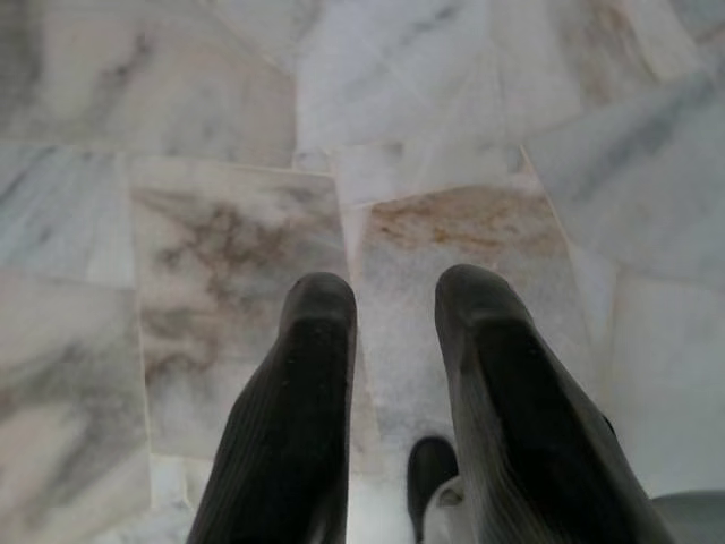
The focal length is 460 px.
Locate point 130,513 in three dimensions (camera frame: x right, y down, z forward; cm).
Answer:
(-32.3, 32.6, 62.0)

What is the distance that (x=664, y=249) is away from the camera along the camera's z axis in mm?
658

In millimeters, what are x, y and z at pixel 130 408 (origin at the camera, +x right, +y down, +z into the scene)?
(-334, 189, 641)

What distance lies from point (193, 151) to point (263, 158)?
0.380 feet

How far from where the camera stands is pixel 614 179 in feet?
2.219

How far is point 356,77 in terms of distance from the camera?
71.4 centimetres

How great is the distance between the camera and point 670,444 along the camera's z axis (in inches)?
24.28

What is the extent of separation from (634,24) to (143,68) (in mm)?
825

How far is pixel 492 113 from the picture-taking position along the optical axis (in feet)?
2.284

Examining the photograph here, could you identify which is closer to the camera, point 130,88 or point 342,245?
point 342,245

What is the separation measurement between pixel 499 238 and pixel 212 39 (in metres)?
0.589

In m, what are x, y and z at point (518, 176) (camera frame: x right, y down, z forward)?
(0.221, -0.144, 0.678)

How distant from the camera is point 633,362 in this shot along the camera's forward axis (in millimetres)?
634

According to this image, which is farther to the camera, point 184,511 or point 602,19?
point 602,19

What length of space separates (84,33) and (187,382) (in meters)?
0.682

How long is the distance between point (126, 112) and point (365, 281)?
0.508m

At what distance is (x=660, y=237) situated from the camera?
0.661m

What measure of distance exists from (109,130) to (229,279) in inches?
13.93

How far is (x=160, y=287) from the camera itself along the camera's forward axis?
2.189 feet

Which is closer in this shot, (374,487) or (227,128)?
(374,487)

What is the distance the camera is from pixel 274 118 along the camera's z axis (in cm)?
71.1
